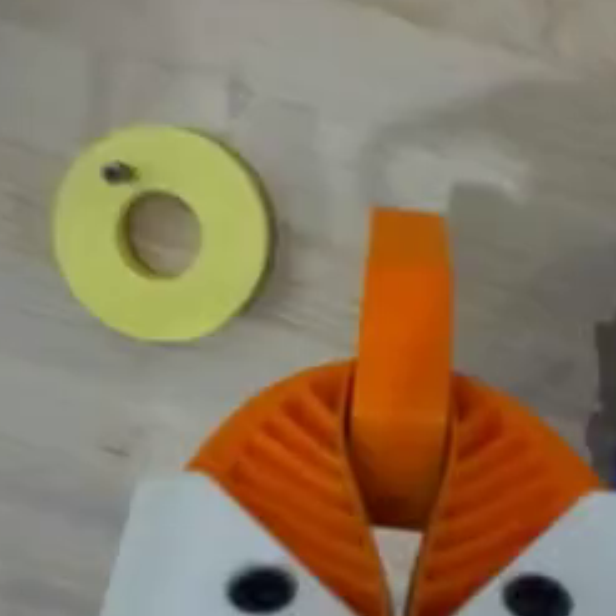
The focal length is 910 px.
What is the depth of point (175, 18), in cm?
37.9
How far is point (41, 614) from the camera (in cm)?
43.3
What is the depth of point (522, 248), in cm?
38.9
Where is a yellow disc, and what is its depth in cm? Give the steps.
Pixel: (150, 158)
Edges: (56, 234), (270, 234)
Span in pixels = 270 - 56 = 214 px
Real span: about 9.1 cm
Depth = focal length * real span / span in pixels = 910 * 9.1 / 214 = 38.7 cm
